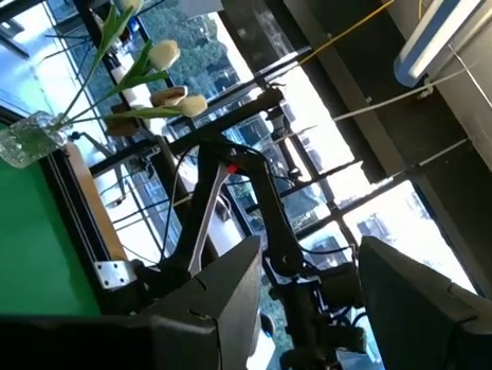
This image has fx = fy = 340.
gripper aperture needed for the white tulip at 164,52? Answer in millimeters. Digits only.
46

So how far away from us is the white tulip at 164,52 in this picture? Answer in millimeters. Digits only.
470

